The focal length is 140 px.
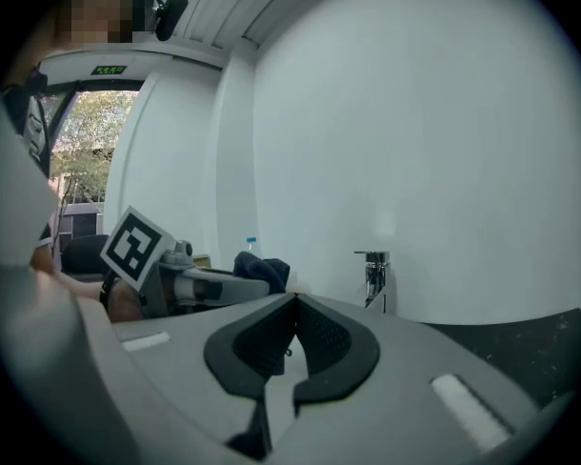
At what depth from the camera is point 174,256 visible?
134 mm

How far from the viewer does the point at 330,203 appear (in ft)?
1.28

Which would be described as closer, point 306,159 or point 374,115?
point 374,115

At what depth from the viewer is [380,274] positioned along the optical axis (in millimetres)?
236

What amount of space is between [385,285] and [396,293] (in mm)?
86

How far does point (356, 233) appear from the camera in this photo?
339mm

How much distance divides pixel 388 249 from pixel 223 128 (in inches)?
32.89

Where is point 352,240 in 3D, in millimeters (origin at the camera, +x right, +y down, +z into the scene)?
(159, 22, 347)

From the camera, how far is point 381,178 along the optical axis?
28.2 cm

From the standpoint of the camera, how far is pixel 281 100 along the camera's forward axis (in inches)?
20.11

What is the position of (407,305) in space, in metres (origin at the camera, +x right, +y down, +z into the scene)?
(0.258, 0.168, 0.249)

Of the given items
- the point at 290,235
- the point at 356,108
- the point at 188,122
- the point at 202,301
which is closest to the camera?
the point at 202,301

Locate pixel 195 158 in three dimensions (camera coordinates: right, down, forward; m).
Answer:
(-0.606, -0.458, 0.756)

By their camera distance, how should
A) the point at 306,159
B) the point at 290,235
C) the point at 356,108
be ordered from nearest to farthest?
the point at 356,108, the point at 306,159, the point at 290,235

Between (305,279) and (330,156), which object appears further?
(305,279)

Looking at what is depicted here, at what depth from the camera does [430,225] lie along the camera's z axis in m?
0.21

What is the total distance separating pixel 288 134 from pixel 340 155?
0.27 meters

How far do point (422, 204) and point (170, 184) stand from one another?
3.522 feet

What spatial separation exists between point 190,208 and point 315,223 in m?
0.73

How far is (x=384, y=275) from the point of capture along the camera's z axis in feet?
0.76

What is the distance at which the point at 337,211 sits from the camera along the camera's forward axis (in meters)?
0.38

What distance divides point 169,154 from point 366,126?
39.99 inches
